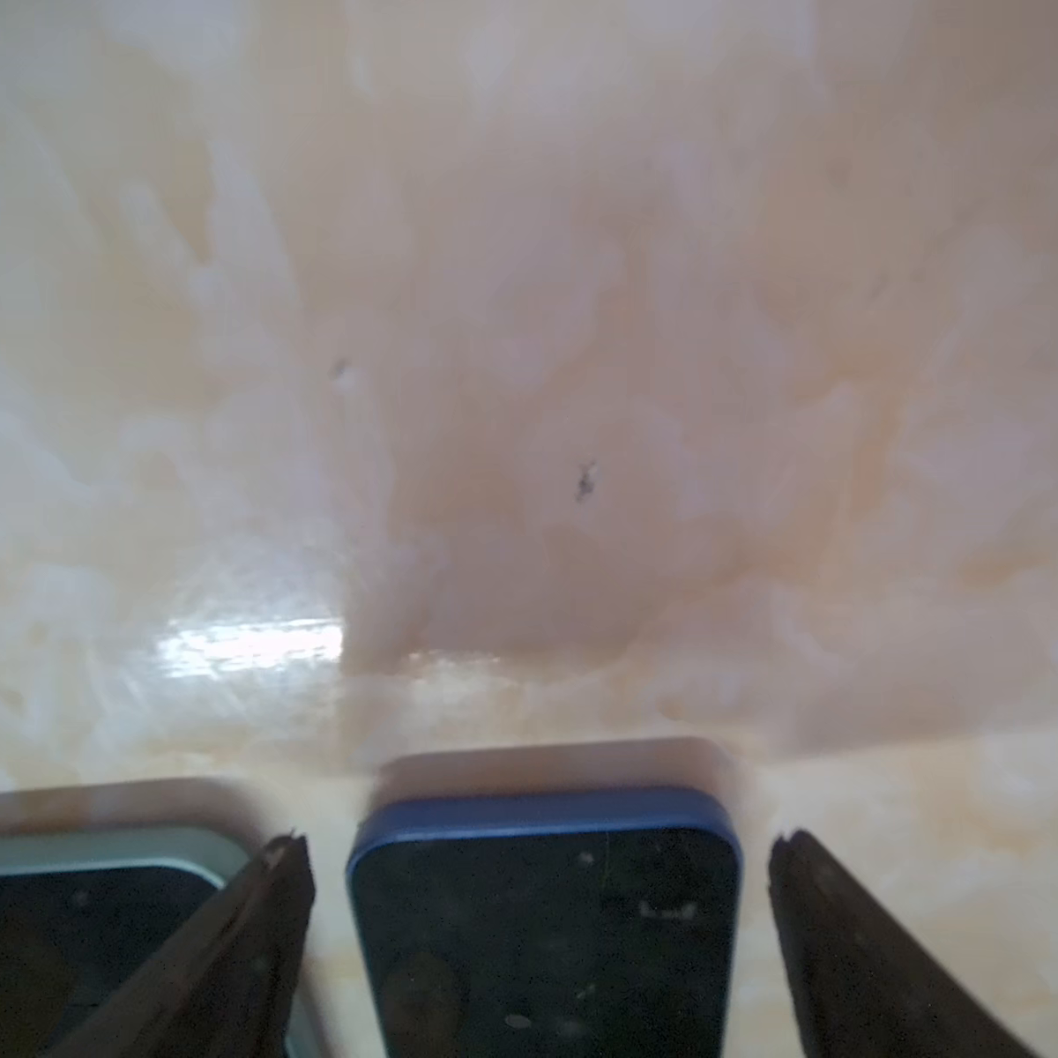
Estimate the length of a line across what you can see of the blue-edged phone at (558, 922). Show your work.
Actual size: about 7.1 cm
Edges: (356, 922), (734, 922)
Size in the image = 734 - 356 = 378 px
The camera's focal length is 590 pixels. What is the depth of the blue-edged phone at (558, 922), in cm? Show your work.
Distance from the camera = focal length * actual size / size in the image = 590 * 7.1 / 378 = 11.1 cm
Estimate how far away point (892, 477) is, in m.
0.093
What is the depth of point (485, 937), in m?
0.114
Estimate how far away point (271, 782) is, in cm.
11.1
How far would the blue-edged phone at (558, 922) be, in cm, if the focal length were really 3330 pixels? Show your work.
Distance from the camera = focal length * actual size / size in the image = 3330 * 7.1 / 378 = 62.5 cm
